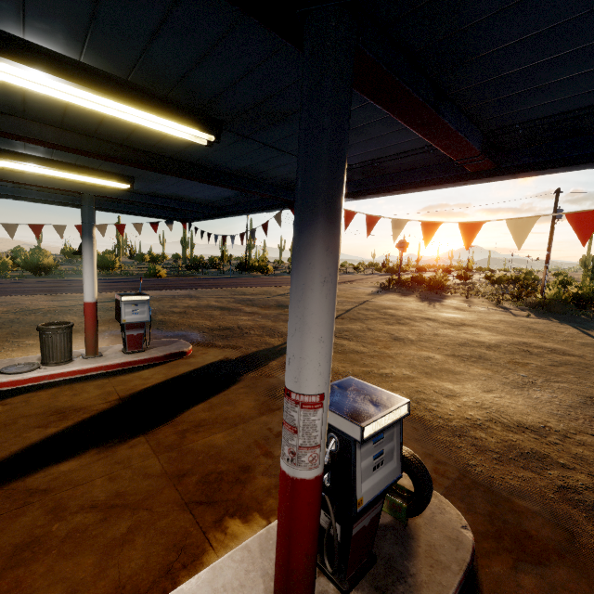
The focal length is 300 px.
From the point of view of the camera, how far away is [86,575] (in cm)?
262

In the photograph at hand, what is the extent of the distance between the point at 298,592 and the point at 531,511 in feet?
11.3

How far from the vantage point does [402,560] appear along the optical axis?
2.71 metres

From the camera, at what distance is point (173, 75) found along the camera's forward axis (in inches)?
96.7

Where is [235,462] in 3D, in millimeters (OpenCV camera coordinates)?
(-868, 2329, 4176)

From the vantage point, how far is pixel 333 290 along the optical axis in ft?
5.46

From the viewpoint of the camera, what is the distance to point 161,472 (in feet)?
13.0

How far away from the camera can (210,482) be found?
3.77 m

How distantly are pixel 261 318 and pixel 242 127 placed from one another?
10590mm

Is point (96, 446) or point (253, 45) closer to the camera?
point (253, 45)

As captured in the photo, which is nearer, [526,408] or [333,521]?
[333,521]

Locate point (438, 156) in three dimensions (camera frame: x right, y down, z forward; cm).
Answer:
(185, -184, 388)

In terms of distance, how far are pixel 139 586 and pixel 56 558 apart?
0.94 m

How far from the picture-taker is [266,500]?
139 inches

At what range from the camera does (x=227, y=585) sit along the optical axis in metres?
2.42

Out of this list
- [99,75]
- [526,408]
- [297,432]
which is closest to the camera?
[297,432]

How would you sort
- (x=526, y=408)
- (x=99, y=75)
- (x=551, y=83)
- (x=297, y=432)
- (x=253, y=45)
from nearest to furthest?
(x=297, y=432), (x=253, y=45), (x=551, y=83), (x=99, y=75), (x=526, y=408)

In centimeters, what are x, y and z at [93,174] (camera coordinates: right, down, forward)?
(-372, -223, 543)

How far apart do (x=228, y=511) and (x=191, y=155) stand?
15.4 ft

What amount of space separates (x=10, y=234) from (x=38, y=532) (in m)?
7.84

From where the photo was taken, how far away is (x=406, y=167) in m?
4.39

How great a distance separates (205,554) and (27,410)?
447 cm

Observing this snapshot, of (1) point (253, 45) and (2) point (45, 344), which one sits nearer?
(1) point (253, 45)
